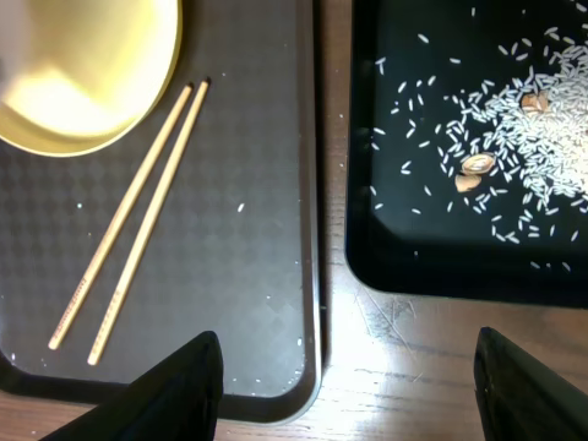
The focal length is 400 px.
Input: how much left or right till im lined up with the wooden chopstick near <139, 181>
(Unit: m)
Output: 0.146 metres left
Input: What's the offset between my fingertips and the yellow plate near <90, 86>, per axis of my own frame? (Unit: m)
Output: 0.176 metres left; 0.041 metres up; 0.214 metres forward
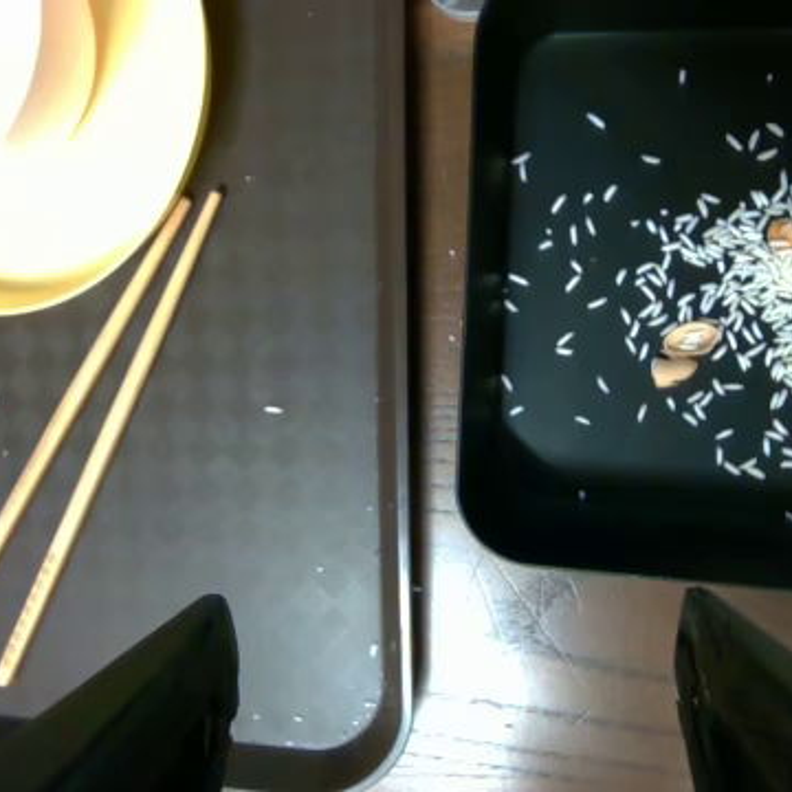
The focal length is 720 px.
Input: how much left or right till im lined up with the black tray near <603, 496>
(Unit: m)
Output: 0.059 metres right
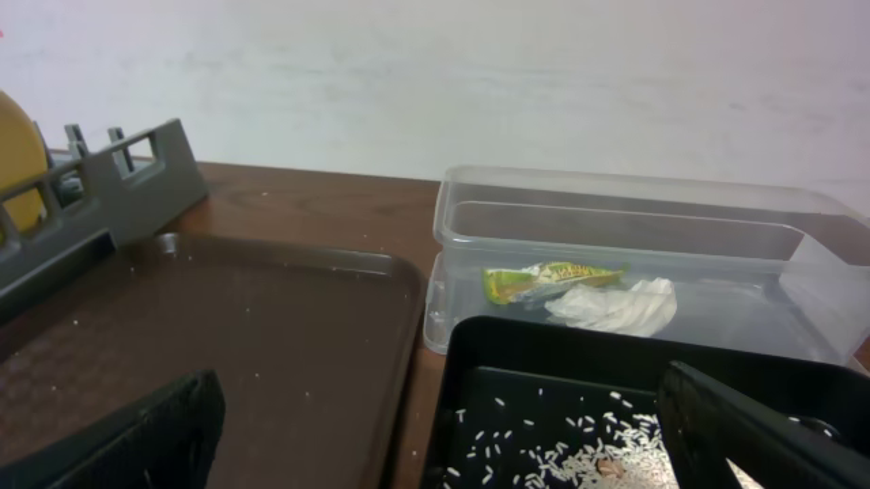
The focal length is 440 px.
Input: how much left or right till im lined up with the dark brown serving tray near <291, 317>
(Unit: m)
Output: 0.116 metres left
